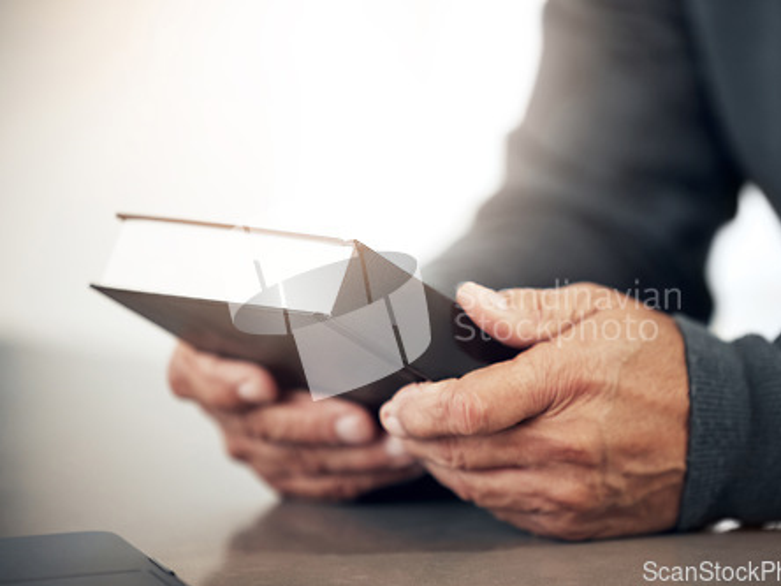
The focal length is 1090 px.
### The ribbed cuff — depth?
466 mm from the camera.

